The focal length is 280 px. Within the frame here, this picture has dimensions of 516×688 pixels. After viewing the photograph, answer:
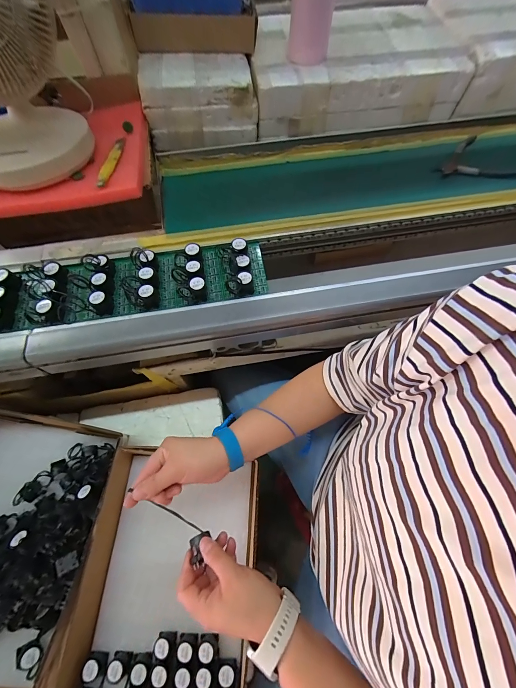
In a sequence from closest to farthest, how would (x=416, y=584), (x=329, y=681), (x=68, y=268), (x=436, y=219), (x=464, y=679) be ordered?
(x=464, y=679) → (x=416, y=584) → (x=329, y=681) → (x=68, y=268) → (x=436, y=219)

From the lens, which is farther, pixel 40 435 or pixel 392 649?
pixel 40 435

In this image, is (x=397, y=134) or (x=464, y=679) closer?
(x=464, y=679)

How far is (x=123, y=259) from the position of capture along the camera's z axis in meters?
0.435

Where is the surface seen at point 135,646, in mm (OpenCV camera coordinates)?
(-178, 441, 411)

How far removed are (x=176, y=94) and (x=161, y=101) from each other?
0.111 ft

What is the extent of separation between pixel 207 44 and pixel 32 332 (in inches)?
25.86

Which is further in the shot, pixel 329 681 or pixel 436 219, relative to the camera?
pixel 436 219

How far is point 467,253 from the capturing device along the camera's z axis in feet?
1.874

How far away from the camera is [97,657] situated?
0.399 m

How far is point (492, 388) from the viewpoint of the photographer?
0.631 feet

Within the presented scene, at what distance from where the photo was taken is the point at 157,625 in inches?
16.65

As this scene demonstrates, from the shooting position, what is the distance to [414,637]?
194 mm

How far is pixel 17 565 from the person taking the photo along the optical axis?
425 mm

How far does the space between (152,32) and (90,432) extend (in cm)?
76.9

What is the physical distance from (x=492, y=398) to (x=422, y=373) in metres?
0.053

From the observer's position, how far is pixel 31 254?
1.417ft

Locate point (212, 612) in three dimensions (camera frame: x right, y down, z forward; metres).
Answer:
(-0.046, 0.273, 0.287)

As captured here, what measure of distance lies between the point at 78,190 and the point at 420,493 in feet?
1.924

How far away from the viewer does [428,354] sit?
0.771 feet

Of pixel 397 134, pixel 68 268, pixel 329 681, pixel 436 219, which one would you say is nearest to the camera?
pixel 329 681

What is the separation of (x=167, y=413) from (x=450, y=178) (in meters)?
0.678

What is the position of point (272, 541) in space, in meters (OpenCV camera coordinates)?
(0.045, 0.621, 0.887)
